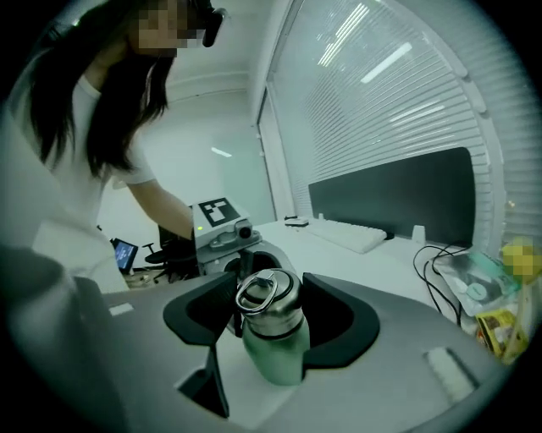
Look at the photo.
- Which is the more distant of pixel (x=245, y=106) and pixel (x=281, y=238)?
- Pixel (x=245, y=106)
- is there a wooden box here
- No
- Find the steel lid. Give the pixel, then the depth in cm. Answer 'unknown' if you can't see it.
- (x=268, y=297), 7 centimeters
